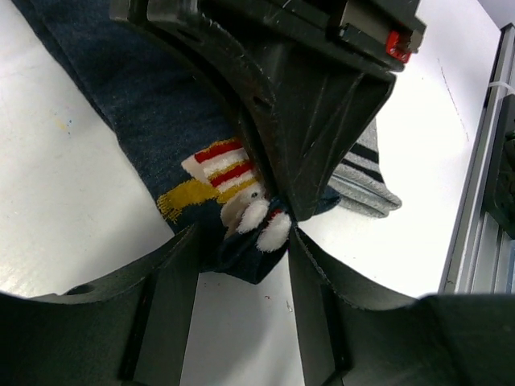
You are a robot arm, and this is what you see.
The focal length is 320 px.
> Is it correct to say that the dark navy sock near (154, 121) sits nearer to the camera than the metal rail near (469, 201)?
yes
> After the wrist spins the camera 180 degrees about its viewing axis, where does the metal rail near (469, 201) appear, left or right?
left
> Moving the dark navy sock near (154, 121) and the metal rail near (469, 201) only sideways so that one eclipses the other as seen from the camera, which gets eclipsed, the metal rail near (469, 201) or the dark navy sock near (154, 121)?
the metal rail
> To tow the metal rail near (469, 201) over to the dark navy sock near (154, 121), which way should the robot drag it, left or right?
left
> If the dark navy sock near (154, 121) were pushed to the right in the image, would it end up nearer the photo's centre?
yes
